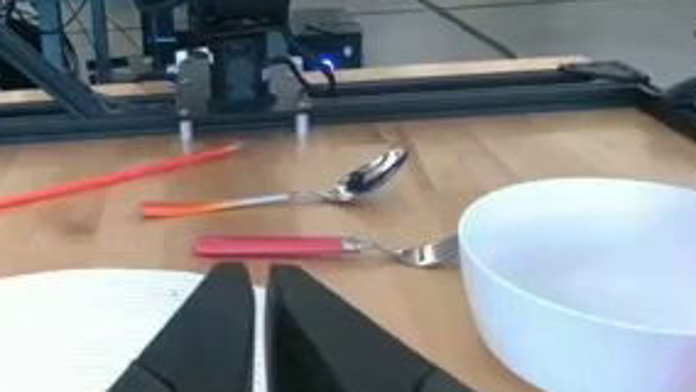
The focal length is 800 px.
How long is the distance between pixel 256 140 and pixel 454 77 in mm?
233

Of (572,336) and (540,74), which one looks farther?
(540,74)

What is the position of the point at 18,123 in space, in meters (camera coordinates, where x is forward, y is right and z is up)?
(0.703, -0.310, 0.068)

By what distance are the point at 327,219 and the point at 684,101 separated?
37.1 cm

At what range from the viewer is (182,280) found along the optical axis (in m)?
0.474

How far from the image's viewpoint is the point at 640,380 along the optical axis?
366 mm

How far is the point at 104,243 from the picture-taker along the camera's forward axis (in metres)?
0.524

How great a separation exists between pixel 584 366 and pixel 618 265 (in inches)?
5.01

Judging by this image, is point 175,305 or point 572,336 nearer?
point 572,336

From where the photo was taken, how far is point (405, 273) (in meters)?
0.501

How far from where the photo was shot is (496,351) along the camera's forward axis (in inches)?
16.45

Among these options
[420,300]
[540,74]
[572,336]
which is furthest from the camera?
[540,74]

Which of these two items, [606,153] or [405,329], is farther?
[606,153]

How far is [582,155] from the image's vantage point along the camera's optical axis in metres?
0.687

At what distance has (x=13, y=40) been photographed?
0.688 m

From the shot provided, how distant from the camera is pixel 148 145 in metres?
0.700

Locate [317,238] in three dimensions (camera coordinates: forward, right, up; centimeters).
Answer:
(53.1, -2.2, -2.8)

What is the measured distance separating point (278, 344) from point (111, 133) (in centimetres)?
66.5

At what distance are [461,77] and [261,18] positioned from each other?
0.227 metres

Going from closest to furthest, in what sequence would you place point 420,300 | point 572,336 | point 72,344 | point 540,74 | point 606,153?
point 572,336 < point 72,344 < point 420,300 < point 606,153 < point 540,74

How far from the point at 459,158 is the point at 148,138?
277 mm

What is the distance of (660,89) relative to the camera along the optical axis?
30.82 inches

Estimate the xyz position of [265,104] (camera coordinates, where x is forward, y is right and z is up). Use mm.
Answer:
(747, -79, 87)
